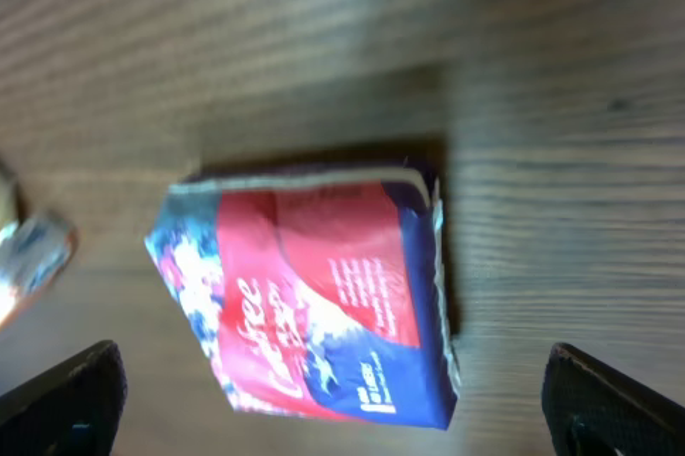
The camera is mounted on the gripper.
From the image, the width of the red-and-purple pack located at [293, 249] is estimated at 113 mm.
